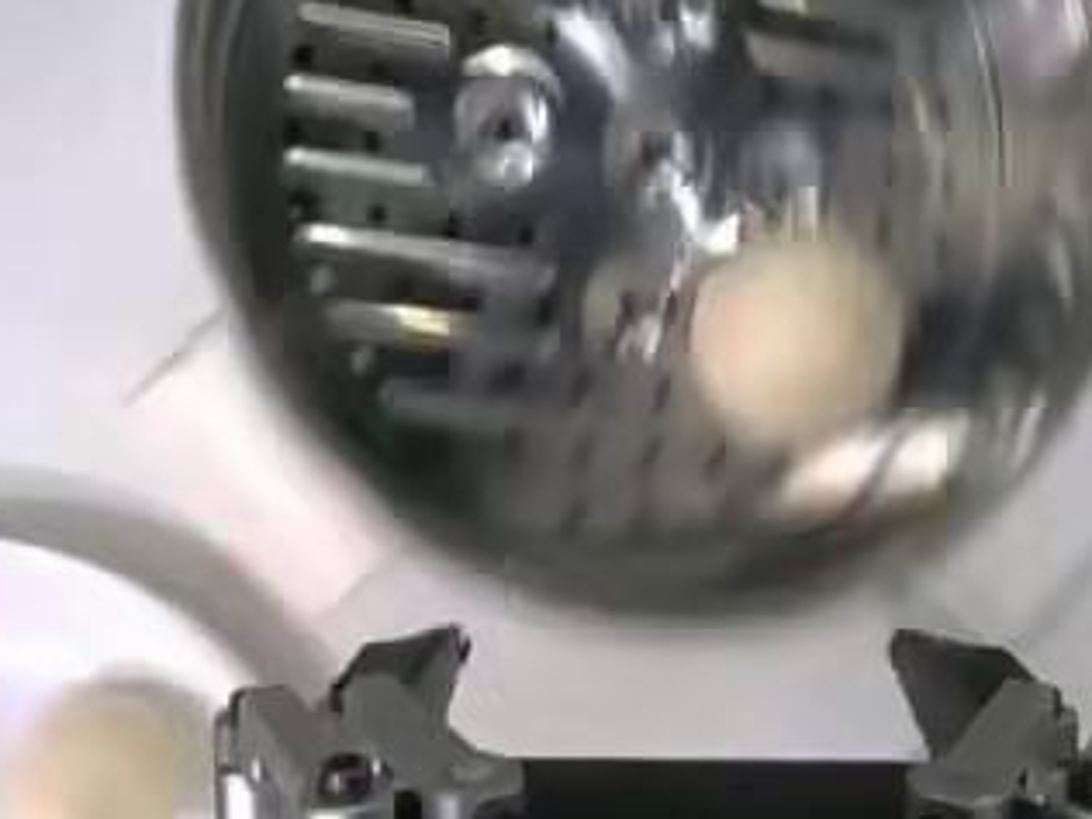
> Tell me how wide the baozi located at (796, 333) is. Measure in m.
Probably around 0.079 m.
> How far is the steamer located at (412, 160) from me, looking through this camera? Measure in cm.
I'd say 38.4 cm.
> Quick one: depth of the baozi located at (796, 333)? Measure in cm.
40.5 cm.
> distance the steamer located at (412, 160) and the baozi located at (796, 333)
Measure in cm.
roughly 14.7 cm
